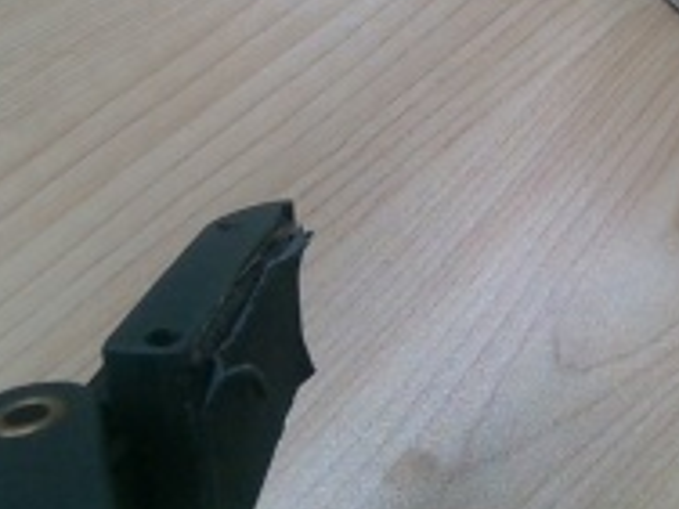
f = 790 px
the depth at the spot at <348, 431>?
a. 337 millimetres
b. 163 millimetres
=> b.
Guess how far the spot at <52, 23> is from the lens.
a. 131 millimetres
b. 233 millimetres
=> b.
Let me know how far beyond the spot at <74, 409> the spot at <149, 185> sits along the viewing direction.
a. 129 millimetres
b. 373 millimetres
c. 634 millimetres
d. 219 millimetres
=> a.
